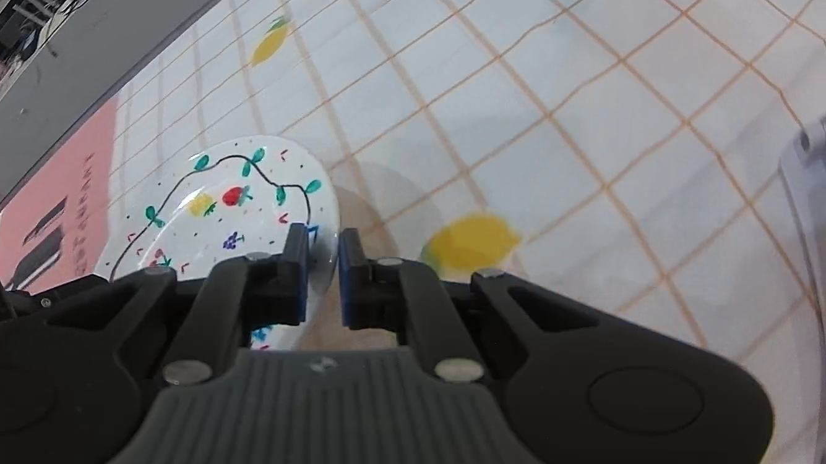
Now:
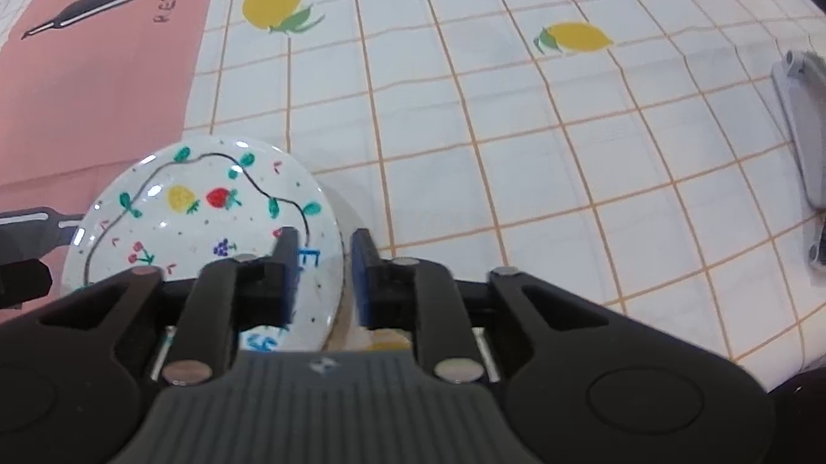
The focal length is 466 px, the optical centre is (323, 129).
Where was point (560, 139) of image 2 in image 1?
hidden
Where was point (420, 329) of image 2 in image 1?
on the gripper
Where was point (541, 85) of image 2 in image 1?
hidden
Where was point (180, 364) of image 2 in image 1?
on the gripper
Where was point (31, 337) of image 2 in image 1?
on the gripper
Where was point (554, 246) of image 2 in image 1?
out of view
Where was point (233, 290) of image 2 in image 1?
on the gripper
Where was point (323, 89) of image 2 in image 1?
hidden
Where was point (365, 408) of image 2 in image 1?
on the gripper
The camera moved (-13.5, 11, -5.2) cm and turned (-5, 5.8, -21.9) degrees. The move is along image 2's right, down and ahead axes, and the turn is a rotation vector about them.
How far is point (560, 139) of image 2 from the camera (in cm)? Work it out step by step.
Match in image 1: hidden, so can't triangulate
Depth ~ 22.0 cm
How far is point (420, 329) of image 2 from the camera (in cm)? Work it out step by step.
Match in image 1: it moves with the camera, so can't triangulate
Depth ~ 6.8 cm
